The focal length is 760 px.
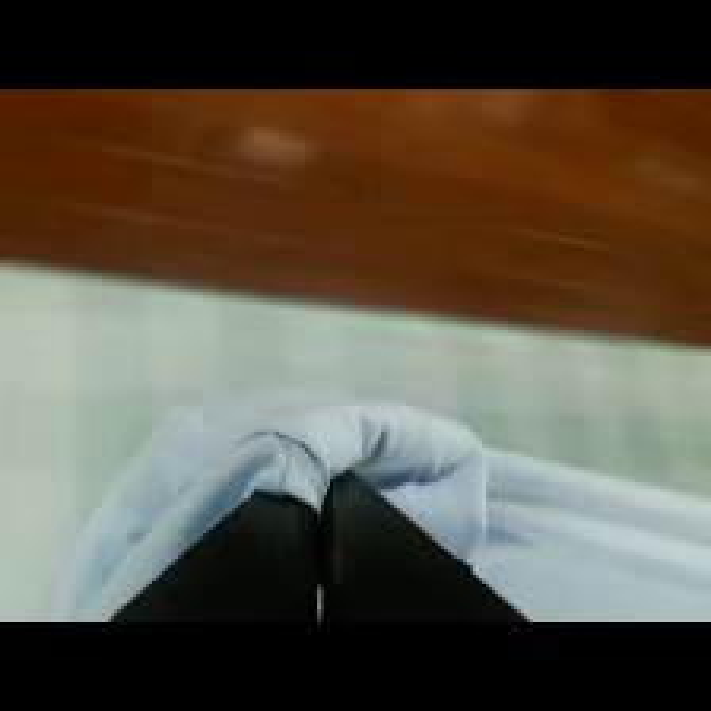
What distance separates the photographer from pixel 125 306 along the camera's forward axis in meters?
0.384

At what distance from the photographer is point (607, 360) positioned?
21.33 inches

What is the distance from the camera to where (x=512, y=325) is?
0.511m

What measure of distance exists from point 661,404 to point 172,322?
14.19 inches

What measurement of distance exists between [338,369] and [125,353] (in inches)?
4.69

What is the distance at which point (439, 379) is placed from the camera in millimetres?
462

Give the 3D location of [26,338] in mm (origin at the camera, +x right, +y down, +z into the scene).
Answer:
(-142, -14, 355)

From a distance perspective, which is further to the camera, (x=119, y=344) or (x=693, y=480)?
(x=693, y=480)

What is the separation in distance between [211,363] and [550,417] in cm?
22.9

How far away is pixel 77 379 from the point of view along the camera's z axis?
359 mm

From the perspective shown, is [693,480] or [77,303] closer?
[77,303]

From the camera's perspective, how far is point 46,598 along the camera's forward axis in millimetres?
316

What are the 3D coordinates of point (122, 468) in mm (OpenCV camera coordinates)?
(-97, 47, 353)

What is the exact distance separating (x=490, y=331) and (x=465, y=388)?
0.170ft

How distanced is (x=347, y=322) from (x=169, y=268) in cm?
10.8

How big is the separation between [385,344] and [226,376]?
0.105 m

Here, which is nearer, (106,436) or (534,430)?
(106,436)

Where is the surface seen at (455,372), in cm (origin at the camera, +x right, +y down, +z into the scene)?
(7.6, 0.3, 47.0)

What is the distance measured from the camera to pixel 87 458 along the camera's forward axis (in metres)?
0.346

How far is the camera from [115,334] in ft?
1.235

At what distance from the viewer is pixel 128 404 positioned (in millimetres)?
365
